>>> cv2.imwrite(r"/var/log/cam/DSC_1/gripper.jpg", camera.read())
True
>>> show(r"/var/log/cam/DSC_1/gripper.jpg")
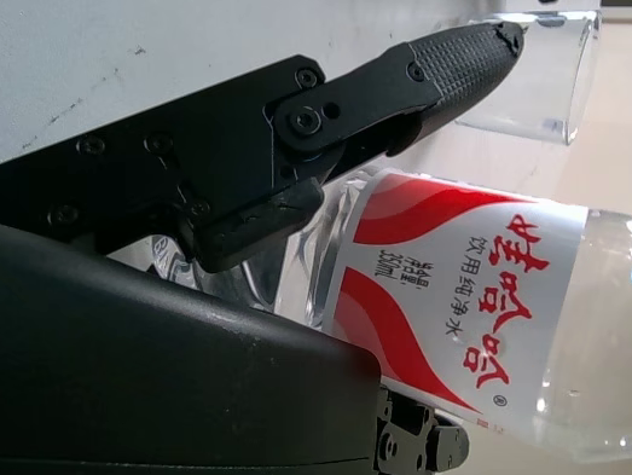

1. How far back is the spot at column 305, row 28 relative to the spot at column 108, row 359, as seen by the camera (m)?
about 0.12 meters
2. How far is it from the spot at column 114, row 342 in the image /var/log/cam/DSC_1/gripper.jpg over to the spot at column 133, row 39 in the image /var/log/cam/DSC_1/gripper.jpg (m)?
about 0.10 meters
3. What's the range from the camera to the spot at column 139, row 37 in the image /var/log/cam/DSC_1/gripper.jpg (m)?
about 0.13 meters
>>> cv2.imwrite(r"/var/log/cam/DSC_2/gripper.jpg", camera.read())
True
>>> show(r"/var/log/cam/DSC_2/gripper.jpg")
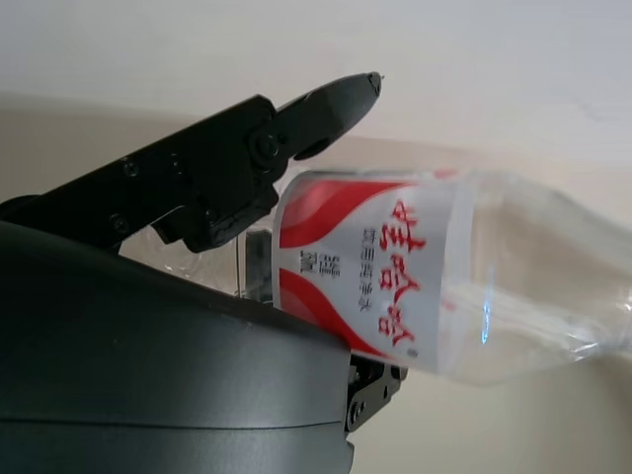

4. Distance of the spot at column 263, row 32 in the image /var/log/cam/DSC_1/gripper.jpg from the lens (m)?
about 0.16 meters
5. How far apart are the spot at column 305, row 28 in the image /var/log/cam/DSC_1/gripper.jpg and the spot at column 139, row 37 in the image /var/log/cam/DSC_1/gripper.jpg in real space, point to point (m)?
about 0.07 meters
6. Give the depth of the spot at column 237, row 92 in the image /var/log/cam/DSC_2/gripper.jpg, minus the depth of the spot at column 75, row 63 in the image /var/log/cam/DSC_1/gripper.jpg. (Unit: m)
0.19 meters
